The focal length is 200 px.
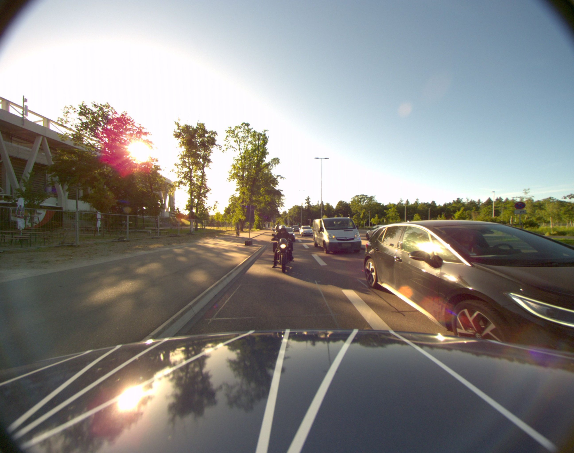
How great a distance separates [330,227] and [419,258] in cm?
862

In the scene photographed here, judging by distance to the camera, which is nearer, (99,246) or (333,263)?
(333,263)

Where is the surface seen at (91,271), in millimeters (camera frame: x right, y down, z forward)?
(-6394, 1391, 6543)

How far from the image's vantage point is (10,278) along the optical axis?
5529mm

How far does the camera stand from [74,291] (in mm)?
4642

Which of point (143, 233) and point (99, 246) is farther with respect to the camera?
point (143, 233)

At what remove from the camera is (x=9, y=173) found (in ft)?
131

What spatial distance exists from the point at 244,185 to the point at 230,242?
2424cm

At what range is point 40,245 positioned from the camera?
12391mm

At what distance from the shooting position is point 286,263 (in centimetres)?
698

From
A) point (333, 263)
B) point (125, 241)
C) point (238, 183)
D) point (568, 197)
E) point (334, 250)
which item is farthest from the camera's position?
point (238, 183)

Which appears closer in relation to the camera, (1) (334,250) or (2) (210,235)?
(1) (334,250)

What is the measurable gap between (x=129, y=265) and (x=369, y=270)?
8368 millimetres

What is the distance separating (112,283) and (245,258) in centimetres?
493

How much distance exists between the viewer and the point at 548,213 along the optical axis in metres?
45.7

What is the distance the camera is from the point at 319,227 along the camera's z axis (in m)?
12.1

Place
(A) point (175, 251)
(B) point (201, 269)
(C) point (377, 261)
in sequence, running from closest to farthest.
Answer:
(C) point (377, 261) → (B) point (201, 269) → (A) point (175, 251)

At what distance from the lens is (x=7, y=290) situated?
4.62 m

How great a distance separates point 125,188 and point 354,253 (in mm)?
32019

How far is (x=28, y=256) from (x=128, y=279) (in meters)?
7.29

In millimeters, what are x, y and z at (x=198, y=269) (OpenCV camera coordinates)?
(-3148, 1441, 7040)

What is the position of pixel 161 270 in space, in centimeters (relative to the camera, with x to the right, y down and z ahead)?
(-425, 141, 678)

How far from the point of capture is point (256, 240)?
70.6ft
